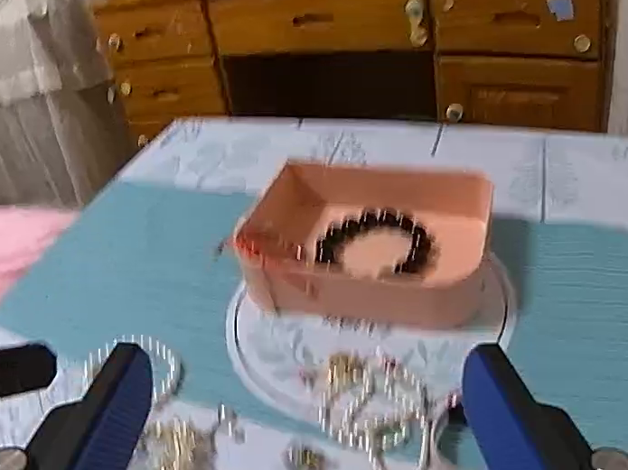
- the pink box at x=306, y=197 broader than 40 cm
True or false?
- false
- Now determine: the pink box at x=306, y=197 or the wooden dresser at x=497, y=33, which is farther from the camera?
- the wooden dresser
